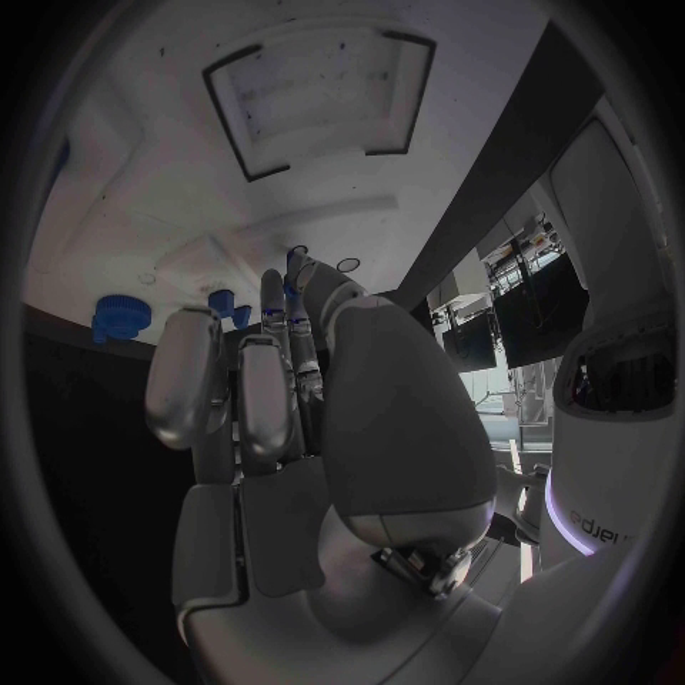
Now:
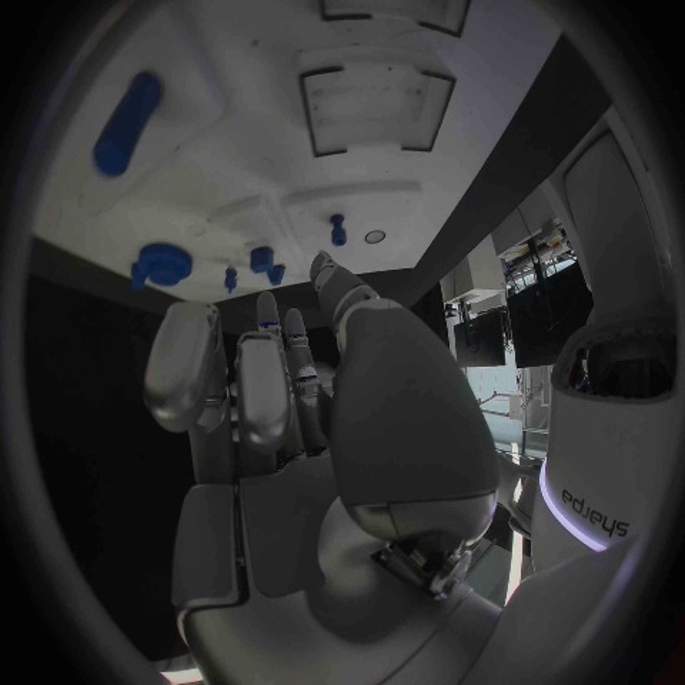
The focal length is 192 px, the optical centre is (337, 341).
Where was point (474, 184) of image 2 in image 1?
[460, 192]
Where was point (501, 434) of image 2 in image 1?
[498, 433]
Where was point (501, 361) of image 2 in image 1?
[492, 363]
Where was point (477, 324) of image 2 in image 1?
[465, 330]
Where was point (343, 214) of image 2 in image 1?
[305, 245]
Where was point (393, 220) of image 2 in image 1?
[367, 244]
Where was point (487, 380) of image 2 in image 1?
[479, 383]
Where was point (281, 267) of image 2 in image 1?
[247, 307]
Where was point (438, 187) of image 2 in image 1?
[419, 200]
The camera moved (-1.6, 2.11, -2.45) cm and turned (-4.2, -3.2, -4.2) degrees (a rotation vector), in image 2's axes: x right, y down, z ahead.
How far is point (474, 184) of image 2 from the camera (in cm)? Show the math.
In image 1: (460, 192)
Lens distortion: too large to triangulate
Estimated depth ~ 12.7 cm
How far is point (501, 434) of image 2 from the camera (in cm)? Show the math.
In image 1: (498, 433)
Lens distortion: too large to triangulate
Estimated depth ~ 273.8 cm
